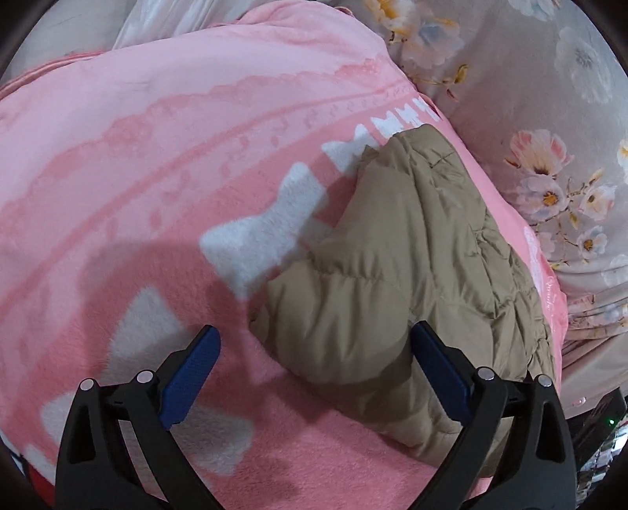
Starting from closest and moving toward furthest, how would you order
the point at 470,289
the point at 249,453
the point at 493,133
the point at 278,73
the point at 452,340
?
1. the point at 249,453
2. the point at 452,340
3. the point at 470,289
4. the point at 278,73
5. the point at 493,133

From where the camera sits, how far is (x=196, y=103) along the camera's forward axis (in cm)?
16.3

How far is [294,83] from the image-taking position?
10.48 inches

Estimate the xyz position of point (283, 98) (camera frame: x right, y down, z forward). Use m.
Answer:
(-0.034, -0.177, 0.231)

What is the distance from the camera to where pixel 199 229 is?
0.412 feet

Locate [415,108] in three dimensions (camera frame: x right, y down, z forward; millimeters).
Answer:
(244, -351, 464)

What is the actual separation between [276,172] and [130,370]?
0.522 ft

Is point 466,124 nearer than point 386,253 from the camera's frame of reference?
No

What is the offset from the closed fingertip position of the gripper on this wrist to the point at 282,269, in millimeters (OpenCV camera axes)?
(-18, -26, 11)

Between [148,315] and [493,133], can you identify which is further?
[493,133]

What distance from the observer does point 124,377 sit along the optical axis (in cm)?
7.5

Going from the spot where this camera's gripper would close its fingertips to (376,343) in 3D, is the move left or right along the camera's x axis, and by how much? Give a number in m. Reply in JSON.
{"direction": "right", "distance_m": 0.027}

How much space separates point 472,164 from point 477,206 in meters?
0.42

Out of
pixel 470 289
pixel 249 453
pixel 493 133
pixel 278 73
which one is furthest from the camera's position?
pixel 493 133

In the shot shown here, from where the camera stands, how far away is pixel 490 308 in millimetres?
145

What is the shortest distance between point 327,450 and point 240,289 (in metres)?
0.10

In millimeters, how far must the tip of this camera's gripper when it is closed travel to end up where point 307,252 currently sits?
45

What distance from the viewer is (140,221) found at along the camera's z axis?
109 millimetres

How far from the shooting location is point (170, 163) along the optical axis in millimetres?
131

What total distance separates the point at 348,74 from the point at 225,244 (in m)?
0.43

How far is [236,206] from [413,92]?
0.62 meters

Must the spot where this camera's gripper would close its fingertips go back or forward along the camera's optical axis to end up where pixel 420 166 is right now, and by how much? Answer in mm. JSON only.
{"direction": "forward", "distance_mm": 41}

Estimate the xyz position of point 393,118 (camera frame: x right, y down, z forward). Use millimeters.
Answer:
(145, -248, 370)

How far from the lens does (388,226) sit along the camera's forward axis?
0.12m

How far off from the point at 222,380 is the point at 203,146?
0.500 ft

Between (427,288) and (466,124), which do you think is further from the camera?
(466,124)

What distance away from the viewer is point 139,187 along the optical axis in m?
0.12
